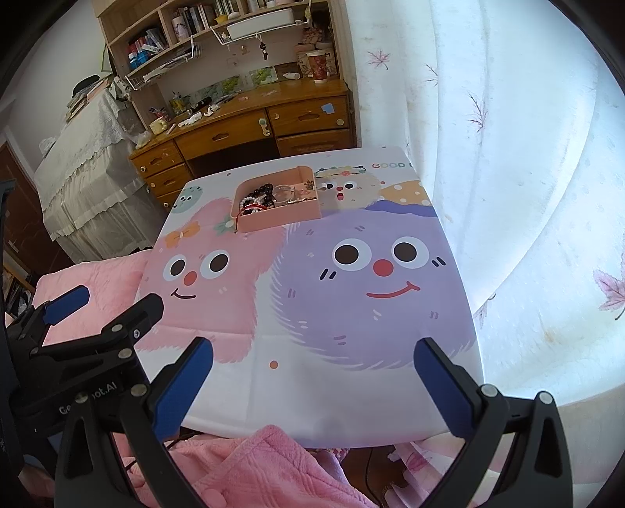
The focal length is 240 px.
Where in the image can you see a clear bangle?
[283,194]

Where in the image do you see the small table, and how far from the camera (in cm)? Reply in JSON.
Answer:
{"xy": [313, 410], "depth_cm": 27.8}

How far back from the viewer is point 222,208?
1.761ft

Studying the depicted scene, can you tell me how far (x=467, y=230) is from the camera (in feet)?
0.979

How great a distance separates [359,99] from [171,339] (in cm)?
72.9

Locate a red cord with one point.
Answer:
(250, 209)

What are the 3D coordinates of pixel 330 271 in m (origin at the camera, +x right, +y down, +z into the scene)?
(0.027, 0.004, 0.390)

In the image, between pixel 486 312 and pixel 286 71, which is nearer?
pixel 486 312

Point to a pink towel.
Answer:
(254, 469)

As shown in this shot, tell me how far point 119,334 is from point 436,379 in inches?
5.85

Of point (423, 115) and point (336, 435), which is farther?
point (423, 115)

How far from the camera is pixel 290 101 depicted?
788 millimetres

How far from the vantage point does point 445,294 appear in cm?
33.2

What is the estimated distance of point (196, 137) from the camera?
0.905 metres

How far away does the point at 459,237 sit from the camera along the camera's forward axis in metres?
0.329

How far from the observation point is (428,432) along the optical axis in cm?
23.2

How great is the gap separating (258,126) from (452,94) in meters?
0.889

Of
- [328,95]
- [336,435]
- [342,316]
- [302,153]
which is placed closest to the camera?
[336,435]

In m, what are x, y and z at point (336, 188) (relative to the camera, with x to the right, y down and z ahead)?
(0.049, -0.178, 0.504)

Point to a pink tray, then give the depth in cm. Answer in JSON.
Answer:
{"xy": [281, 219], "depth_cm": 45.5}

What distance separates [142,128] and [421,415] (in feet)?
5.787

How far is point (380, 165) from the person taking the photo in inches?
20.88
